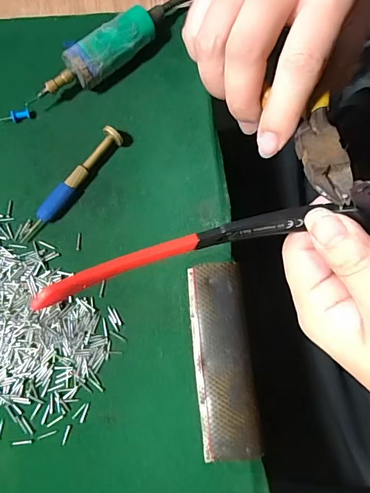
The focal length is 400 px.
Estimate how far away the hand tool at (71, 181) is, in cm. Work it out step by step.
Opposite edges: (117, 129), (24, 242)
Physical span parallel to the image plane ≈ 9.9 cm
Apparent span = √((117 − 24)² + (242 − 129)²) = 146 px
Distance from the camera = focal length × physical span ÷ apparent span = 400 × 9.9 ÷ 146 = 27.1 cm
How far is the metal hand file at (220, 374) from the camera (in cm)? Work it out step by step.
Opposite edges: (213, 262), (235, 460)
Physical span parallel to the image plane ≈ 12.6 cm
Apparent span = √((235 − 213)² + (460 − 262)²) = 199 px
Distance from the camera = focal length × physical span ÷ apparent span = 400 × 12.6 ÷ 199 = 25.3 cm
